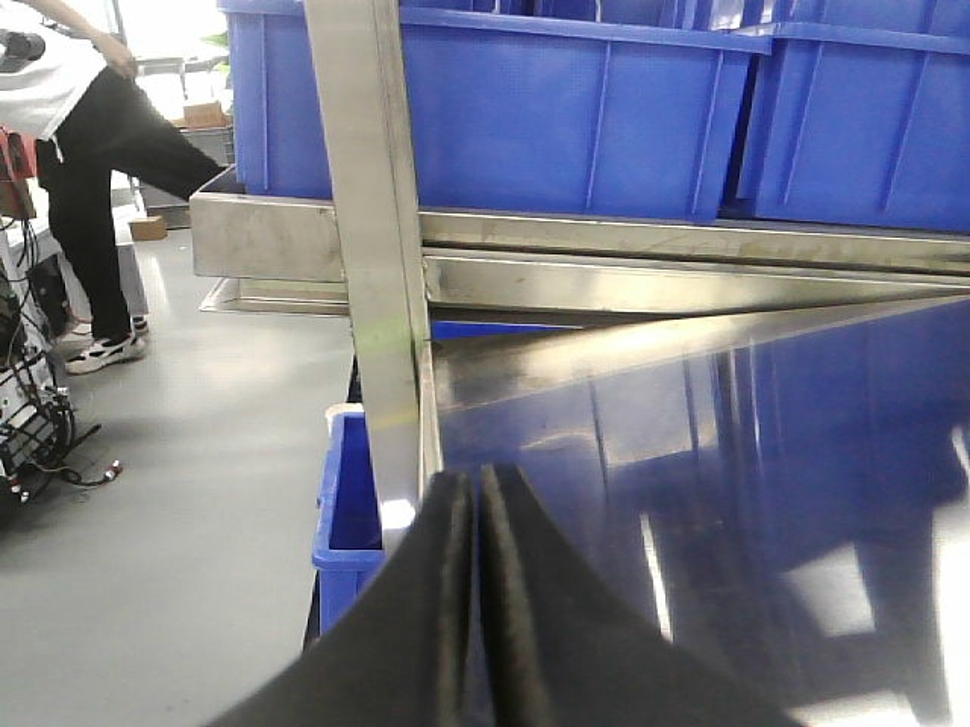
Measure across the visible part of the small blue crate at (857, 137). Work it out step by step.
Actual span ~ 17.2 cm
Edge pixels: (852, 222), (865, 30)
Span in the image = sqrt((865 - 852)**2 + (222 - 30)**2) = 192 px
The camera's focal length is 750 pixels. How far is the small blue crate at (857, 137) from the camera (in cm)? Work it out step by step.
Depth = focal length * actual span / span in the image = 750 * 17.2 / 192 = 67.2 cm
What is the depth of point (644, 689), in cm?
6.4
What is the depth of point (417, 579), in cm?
8.5
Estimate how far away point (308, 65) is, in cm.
62.2
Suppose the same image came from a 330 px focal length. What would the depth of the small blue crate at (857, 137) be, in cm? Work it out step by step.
Depth = focal length * actual span / span in the image = 330 * 17.2 / 192 = 29.6 cm
